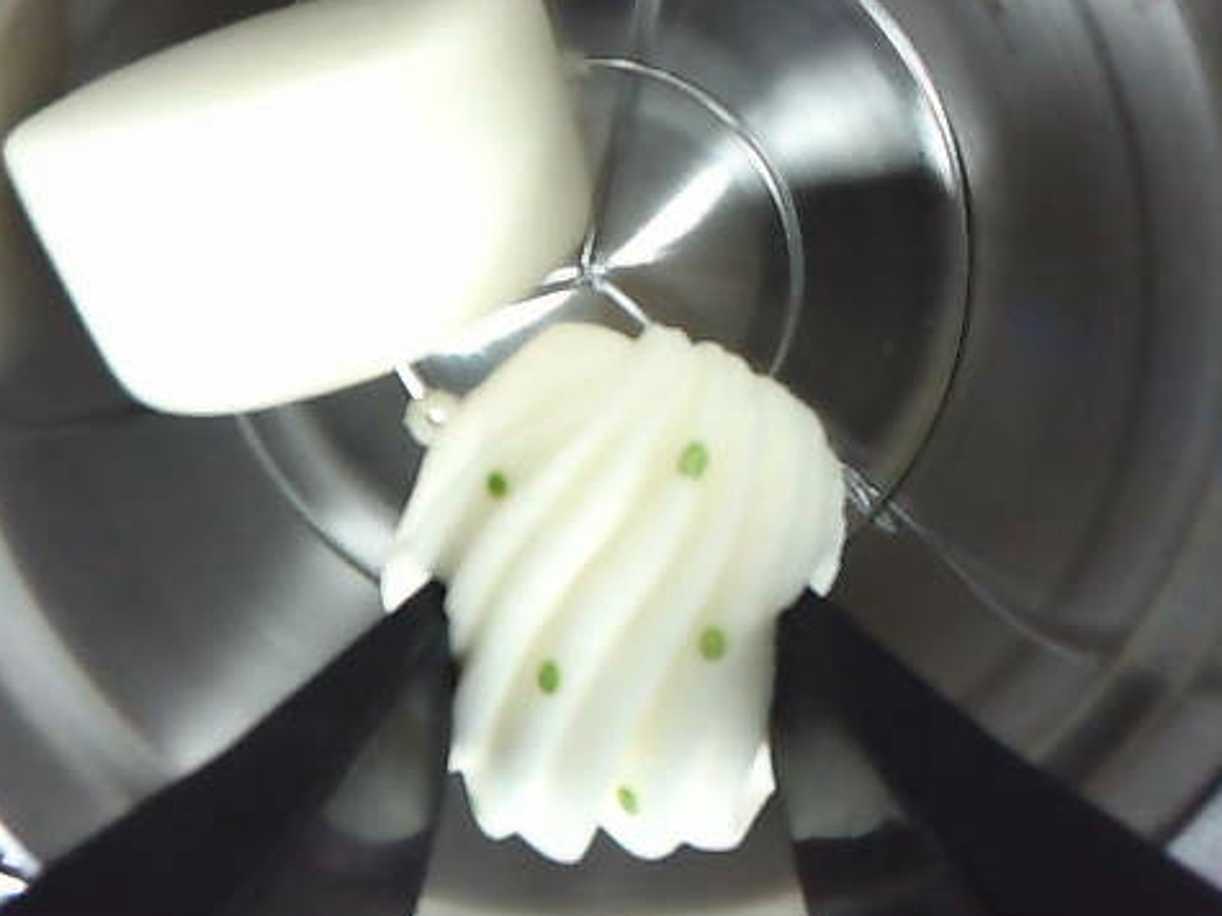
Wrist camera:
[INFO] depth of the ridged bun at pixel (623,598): 4.0 inches
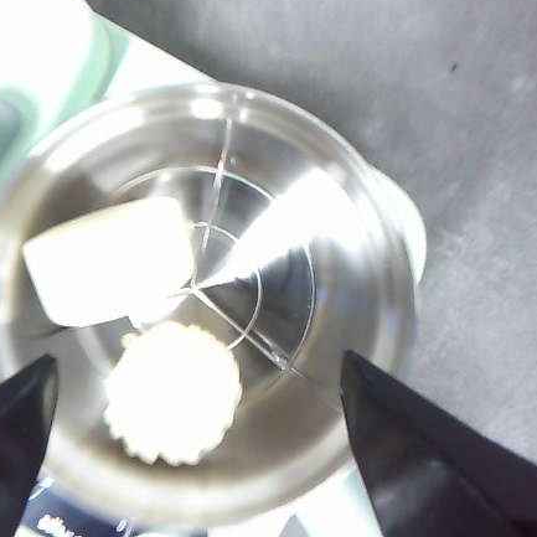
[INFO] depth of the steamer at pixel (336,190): 7.4 inches
